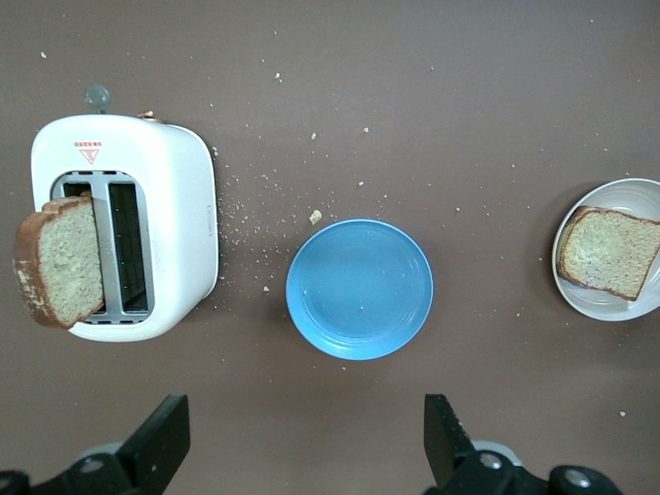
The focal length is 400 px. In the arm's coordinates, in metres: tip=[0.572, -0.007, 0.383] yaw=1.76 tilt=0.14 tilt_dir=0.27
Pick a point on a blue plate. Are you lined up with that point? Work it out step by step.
Blue plate: at (361, 278)
Spot straight below the gripper: (322, 235)
Gap right in the image ≈ 0.053 m
Gap up in the image ≈ -0.064 m
Image right, in the arm's axes = (cos(yaw), sin(yaw)) = (cos(1.76), sin(1.76)) = (-0.188, 0.982)
Image up, in the arm's axes = (-sin(yaw), cos(yaw)) = (-0.982, -0.188)
Move = gap right × image right + gap up × image up = 0.053 × (-0.188, 0.982) + (-0.064) × (-0.982, -0.188) = (0.053, 0.064) m
Goal = tip + move = (0.572, -0.007) + (0.053, 0.064) = (0.625, 0.057) m
Distance to move = √(0.053² + 0.064²) = 0.083 m
Lined up (within 0.02 m)? 0.083 ≥ 0.02, so no
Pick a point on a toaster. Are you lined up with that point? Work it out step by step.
Toaster: at (145, 169)
Spot straight below the gripper: (322, 235)
Gap right in the image ≈ -0.156 m
Gap up in the image ≈ 0.093 m
Image right, in the arm's axes = (cos(yaw), sin(yaw)) = (cos(1.76), sin(1.76)) = (-0.188, 0.982)
Image up, in the arm's axes = (-sin(yaw), cos(yaw)) = (-0.982, -0.188)
Move = gap right × image right + gap up × image up = -0.156 × (-0.188, 0.982) + 0.093 × (-0.982, -0.188) = (-0.062, -0.171) m
Goal = tip + move = (0.572, -0.007) + (-0.062, -0.171) = (0.510, -0.178) m
Distance to move = √((-0.062)² + (-0.171)²) = 0.182 m
Lined up (within 0.02 m)? 0.182 ≥ 0.02, so no
